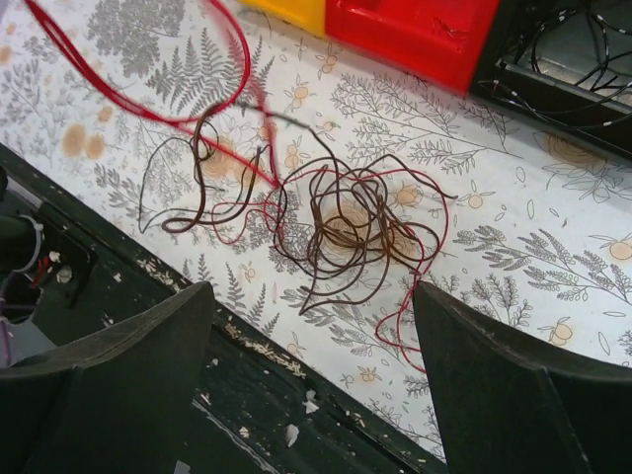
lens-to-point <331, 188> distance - 12 inches
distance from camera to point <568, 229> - 10 inches
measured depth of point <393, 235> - 11 inches
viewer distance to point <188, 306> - 5 inches
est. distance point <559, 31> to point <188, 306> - 11 inches
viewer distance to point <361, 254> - 12 inches
